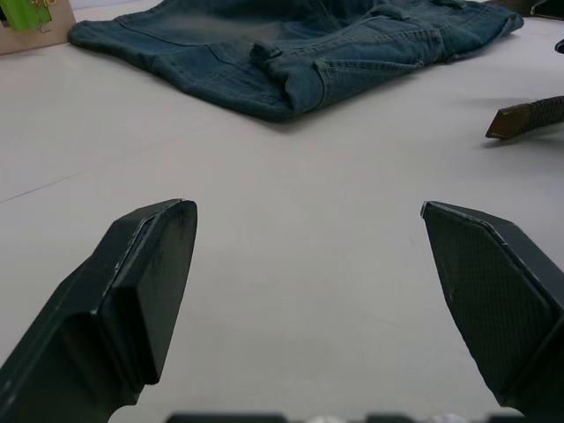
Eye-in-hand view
1. The surface at (134, 43) and the surface at (155, 18): distance? I need it in mm.
approx. 98 mm
2. Distance of the surface at (291, 346) from the lens? I need it in mm.
approx. 141 mm
3. The surface at (155, 18) and the surface at (134, 43): which one is nearer to the camera?
the surface at (134, 43)
4. If I drew a straight line from the surface at (291, 346) to the surface at (454, 58), how long would it be? I need it in mm.
approx. 411 mm
5. Figure out whether the surface at (459, 49) or the surface at (129, 330) is nearer the camera.
the surface at (129, 330)
6. Report the point-to-point distance between the surface at (295, 352) and the surface at (459, 49). I need it in mm.
approx. 423 mm
7. How far off is the surface at (295, 352) from whoever took this picture? I need it in mm.
approx. 140 mm
